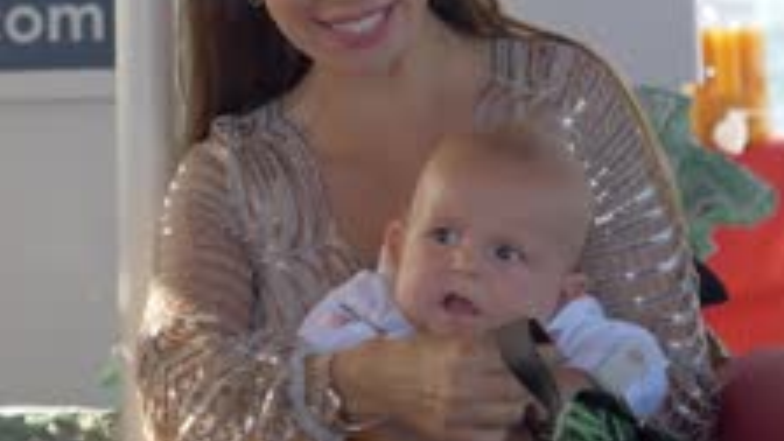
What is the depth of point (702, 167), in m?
3.805
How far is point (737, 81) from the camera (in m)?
5.945
